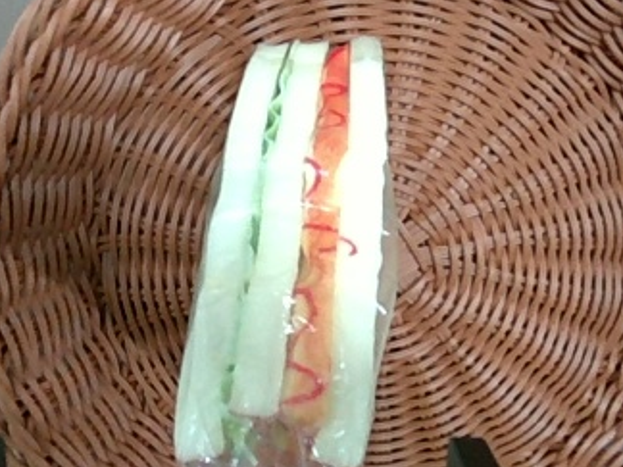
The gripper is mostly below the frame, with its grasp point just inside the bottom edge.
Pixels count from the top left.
[INFO] the basket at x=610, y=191 offset left or right of the jaws: 0.138 m right
[INFO] the basket up/down from approach axis (gripper frame): 0.038 m up
[INFO] tool tip to the basket along axis: 0.132 m
